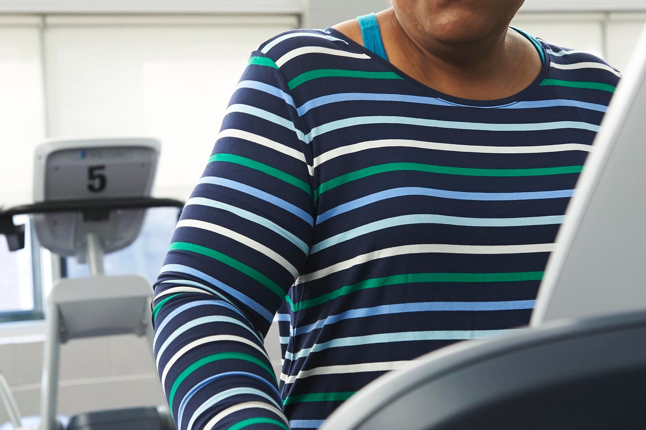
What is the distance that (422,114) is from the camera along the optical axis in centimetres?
87

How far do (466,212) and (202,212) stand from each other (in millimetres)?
234

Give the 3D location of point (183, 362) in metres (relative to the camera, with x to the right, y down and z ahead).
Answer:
(-0.10, 0.10, 0.68)

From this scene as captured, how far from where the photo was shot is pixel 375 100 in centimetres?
87

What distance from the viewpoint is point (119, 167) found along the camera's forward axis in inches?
109

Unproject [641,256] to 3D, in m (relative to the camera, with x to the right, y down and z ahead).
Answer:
(0.12, 0.02, 0.36)

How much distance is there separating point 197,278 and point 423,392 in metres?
0.43

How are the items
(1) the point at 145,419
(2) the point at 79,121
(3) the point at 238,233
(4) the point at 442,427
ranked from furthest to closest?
1. (2) the point at 79,121
2. (1) the point at 145,419
3. (3) the point at 238,233
4. (4) the point at 442,427

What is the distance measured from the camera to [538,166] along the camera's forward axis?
902mm

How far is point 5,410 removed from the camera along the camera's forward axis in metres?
3.79

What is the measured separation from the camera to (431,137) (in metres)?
0.86

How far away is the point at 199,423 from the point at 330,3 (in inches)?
155

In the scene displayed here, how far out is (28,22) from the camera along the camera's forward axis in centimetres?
414

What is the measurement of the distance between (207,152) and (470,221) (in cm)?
356

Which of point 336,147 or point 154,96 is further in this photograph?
point 154,96

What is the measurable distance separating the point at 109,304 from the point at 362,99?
198cm

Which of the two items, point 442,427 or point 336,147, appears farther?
point 336,147

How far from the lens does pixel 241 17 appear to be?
446 centimetres

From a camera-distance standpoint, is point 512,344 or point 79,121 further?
point 79,121

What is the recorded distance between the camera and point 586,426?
0.34 metres

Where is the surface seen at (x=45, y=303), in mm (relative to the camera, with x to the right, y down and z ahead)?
(-933, 299, 3242)

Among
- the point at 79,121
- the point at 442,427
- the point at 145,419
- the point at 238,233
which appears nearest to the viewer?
the point at 442,427
